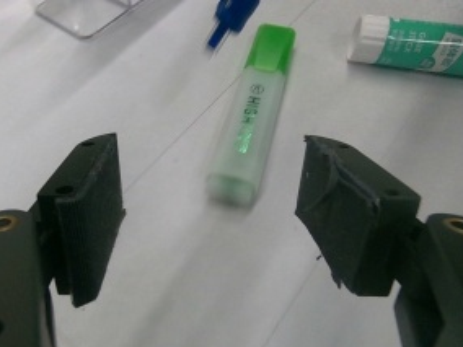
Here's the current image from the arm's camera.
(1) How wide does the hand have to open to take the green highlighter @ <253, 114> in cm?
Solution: About 2.4 cm.
